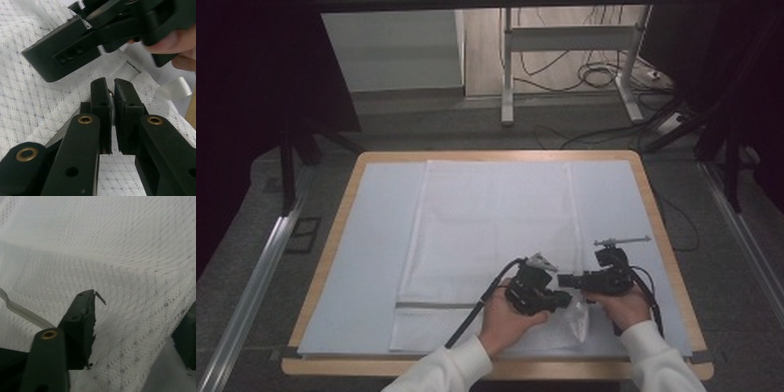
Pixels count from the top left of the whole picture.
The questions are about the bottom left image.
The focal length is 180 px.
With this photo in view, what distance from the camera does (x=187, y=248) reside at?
10.1cm

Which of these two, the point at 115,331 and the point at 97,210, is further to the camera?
the point at 97,210

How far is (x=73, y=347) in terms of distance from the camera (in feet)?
0.26

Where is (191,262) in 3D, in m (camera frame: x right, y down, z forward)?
(0.052, -0.017, 0.093)

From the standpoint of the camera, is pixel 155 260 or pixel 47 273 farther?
pixel 47 273

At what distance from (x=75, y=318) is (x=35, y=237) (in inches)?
7.48

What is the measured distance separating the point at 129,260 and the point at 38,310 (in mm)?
102

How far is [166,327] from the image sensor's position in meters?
0.09

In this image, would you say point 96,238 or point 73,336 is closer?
point 73,336

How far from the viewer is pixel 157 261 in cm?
11.4

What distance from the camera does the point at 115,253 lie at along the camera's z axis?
0.492 feet

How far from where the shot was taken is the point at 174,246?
11.1cm

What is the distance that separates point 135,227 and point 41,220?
149 millimetres

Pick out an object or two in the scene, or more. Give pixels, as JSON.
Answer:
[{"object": "grey zipper band", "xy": [0, 296]}]

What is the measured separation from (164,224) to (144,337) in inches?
3.37

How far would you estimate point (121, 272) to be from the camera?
0.13m

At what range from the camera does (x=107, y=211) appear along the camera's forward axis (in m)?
0.18

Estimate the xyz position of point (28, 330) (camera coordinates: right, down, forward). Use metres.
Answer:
(-0.066, 0.035, 0.179)
